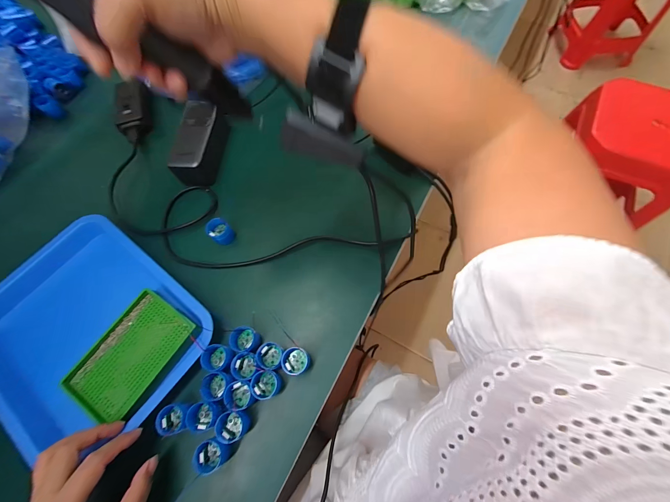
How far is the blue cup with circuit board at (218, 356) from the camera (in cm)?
33.9
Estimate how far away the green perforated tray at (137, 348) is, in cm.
33.9
